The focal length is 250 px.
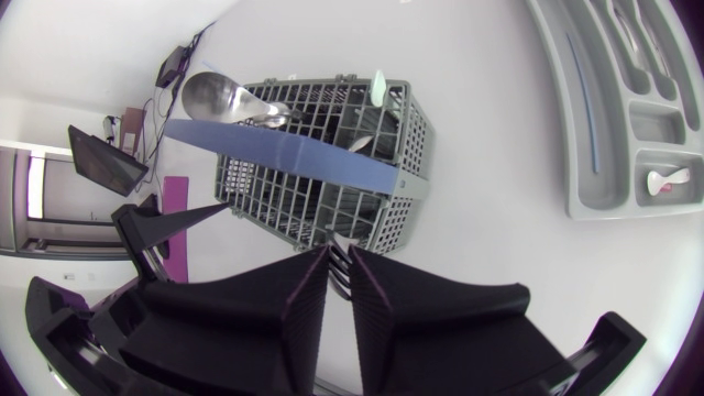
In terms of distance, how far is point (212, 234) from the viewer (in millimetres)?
505

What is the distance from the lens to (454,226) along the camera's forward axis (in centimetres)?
25.0

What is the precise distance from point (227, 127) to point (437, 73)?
10.21 inches

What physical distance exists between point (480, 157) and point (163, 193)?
36.40 inches

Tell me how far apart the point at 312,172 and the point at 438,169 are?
200 millimetres

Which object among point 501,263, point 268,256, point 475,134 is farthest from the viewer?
point 268,256

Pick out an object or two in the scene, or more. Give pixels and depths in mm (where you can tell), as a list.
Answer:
- white plastic spoon [666,179]
- large metal spoon [220,98]: 159 mm
- grey drawer organizer [582,131]
- grey cutlery basket [275,193]: 231 mm
- pale utensil [377,89]: 163 mm

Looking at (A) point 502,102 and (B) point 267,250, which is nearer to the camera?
(A) point 502,102

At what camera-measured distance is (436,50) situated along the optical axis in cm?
27.3

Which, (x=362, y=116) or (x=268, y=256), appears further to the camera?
(x=268, y=256)

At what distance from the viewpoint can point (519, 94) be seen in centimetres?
21.6

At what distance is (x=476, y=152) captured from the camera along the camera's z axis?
0.24 metres

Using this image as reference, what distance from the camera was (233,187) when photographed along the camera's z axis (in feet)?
0.87

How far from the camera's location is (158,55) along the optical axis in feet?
2.78

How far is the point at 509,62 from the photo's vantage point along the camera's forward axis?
0.22 m

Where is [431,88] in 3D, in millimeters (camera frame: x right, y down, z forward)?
(109, -118, 274)

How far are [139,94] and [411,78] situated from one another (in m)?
1.89

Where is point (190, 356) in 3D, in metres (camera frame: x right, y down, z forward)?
(-0.024, 0.027, 0.027)
